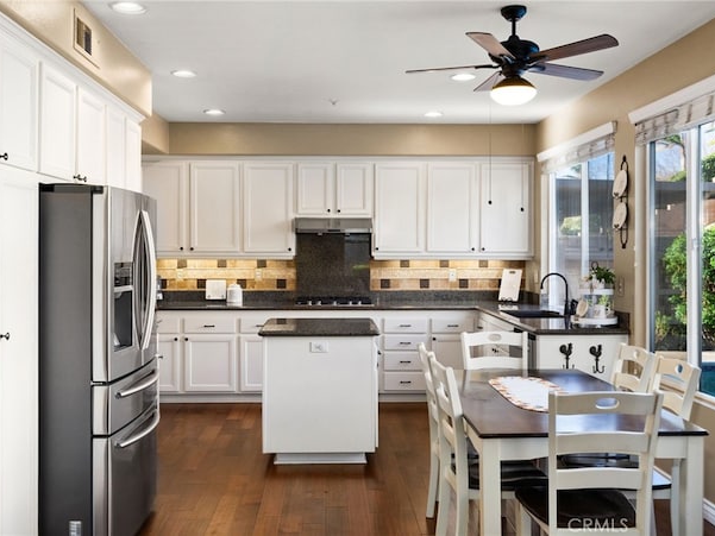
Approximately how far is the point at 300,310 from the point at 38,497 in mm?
3427

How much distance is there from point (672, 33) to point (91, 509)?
3.90 meters

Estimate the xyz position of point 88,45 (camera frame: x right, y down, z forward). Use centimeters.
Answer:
(-137, -114, 336)

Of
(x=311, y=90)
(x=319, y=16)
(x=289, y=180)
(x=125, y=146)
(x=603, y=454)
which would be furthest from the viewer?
(x=289, y=180)

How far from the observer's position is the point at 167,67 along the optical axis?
4.47 meters

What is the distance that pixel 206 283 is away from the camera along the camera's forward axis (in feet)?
21.9

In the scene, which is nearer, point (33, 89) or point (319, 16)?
point (33, 89)

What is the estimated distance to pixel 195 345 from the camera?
6.10 metres

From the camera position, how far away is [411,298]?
683 centimetres

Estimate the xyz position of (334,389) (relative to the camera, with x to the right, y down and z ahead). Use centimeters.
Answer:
(-15, 79, 431)

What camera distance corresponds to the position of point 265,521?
136 inches

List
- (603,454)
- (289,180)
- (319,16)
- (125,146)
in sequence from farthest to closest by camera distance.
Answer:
(289,180) > (125,146) > (319,16) > (603,454)

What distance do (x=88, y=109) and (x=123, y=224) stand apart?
87cm

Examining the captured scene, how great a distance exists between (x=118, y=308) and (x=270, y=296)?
364 centimetres

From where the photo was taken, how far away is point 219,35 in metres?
3.81

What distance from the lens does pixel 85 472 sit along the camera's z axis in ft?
9.57

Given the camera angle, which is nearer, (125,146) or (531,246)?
(125,146)

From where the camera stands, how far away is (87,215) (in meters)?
2.88

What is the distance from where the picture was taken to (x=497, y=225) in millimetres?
6552

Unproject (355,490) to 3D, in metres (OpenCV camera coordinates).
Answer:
(-0.01, 1.32, 3.92)

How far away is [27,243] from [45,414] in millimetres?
768

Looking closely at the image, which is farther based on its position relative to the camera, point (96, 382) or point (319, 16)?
point (319, 16)

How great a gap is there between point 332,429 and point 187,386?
227 cm
